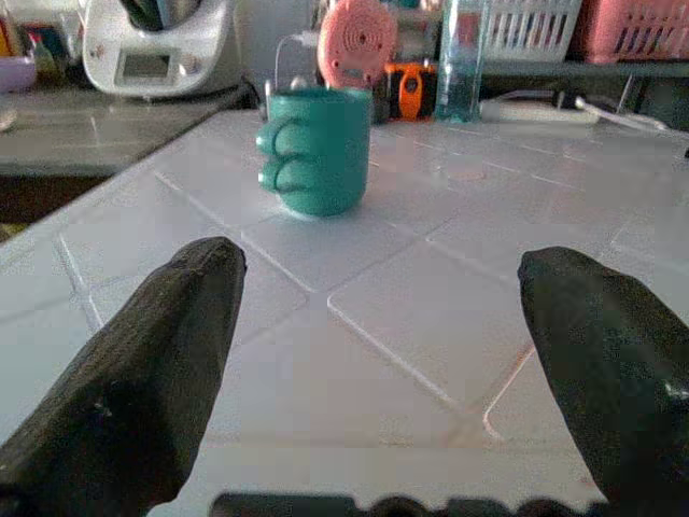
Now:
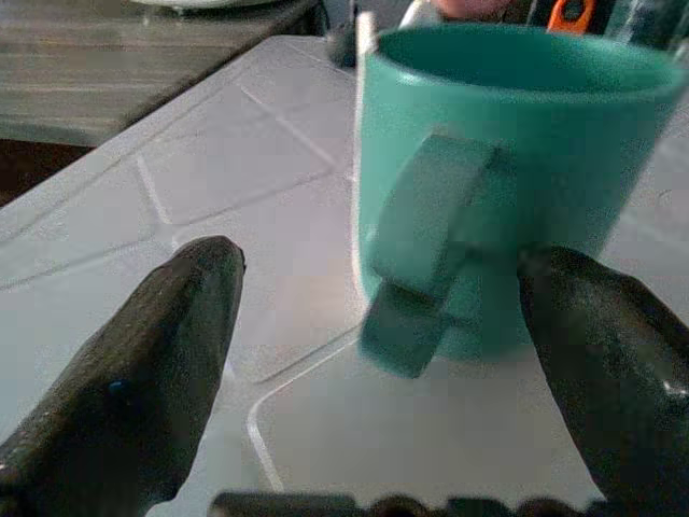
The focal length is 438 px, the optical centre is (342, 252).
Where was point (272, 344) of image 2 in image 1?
[245, 219]
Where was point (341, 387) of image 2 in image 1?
[276, 226]
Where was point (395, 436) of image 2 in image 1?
[297, 233]
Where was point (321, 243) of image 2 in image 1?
[264, 193]
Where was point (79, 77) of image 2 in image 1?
[93, 139]
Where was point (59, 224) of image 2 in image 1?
[125, 196]
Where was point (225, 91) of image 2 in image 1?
[196, 141]
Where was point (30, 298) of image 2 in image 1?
[128, 216]
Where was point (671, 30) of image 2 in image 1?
[468, 95]
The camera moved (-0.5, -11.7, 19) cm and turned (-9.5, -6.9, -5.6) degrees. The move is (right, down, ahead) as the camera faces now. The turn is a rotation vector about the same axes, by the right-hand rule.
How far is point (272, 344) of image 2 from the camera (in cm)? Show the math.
Match in image 1: (245, 219)
Lens distortion: small
With the camera's turn undone = (245, 219) rotated by (9.5, 6.9, 5.6) degrees = (305, 139)
Parallax in y = 139 - 344 = -205 px
Pixels from centre = 139 - 252 = -113 px
Depth = (focal length * move down - pixels from centre * move ahead) / parallax = (438 * (-11.7) - (-113) * 19) / (-205) = (-5124.6 - (-2147)) / (-205) = -2977.6 / (-205) = 14.5 cm
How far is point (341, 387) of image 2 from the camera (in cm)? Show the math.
Match in image 1: (276, 226)
Lens distortion: small
With the camera's turn undone = (276, 226) rotated by (9.5, 6.9, 5.6) degrees = (335, 149)
Parallax in y = 149 - 387 = -238 px
Pixels from centre = 149 - 252 = -103 px
Depth = (focal length * move down - pixels from centre * move ahead) / parallax = (438 * (-11.7) - (-103) * 19) / (-238) = (-5124.6 - (-1957)) / (-238) = -3167.6 / (-238) = 13.3 cm
